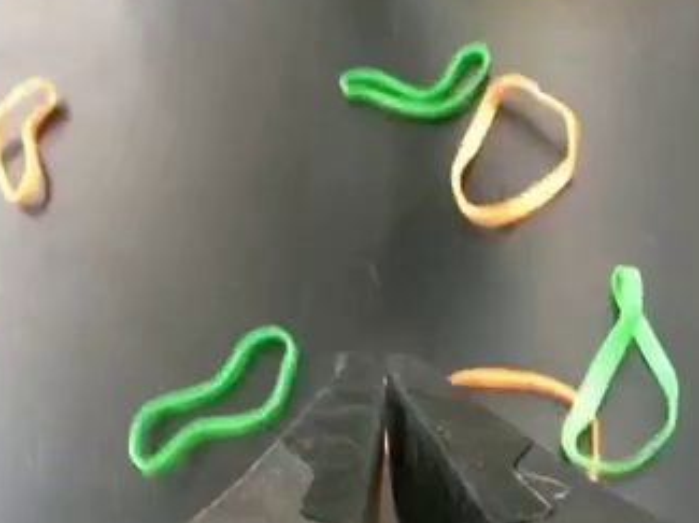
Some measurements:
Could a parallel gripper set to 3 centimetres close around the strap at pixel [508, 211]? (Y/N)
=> N
